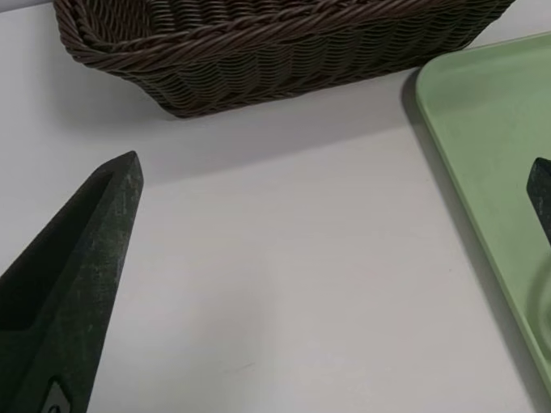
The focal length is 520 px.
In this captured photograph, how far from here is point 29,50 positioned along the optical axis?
1.393ft

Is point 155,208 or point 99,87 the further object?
point 99,87

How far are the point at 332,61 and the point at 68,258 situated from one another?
279 mm

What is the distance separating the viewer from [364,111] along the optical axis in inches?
14.26

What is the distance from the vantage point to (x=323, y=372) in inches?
10.99

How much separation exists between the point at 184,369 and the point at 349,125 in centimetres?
18.9

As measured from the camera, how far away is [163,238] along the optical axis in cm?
32.8

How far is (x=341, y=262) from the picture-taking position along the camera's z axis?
309mm

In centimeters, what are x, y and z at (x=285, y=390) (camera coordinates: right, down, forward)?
(0.5, 9.6, 27.7)

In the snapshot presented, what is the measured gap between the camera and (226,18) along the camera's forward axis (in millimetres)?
400

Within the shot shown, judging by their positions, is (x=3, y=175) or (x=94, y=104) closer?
(x=3, y=175)

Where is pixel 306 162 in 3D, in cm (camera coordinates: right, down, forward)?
(2.1, -2.9, 34.5)

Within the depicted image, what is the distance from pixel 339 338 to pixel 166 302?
0.102 meters

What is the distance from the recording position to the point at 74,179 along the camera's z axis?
35.6 centimetres

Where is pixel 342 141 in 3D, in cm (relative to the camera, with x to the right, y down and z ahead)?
(4.6, -4.4, 35.1)

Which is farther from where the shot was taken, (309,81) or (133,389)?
(309,81)

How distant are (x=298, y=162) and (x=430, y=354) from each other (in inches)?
5.68

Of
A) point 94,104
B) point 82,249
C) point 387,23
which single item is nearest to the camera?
point 82,249

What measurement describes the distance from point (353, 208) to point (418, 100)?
89 mm

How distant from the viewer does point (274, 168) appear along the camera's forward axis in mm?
345

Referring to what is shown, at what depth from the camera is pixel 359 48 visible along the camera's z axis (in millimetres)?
331

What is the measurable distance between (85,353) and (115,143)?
0.977ft

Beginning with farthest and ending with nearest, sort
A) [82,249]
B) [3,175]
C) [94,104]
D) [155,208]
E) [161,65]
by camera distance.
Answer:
[94,104] > [3,175] > [155,208] > [161,65] > [82,249]
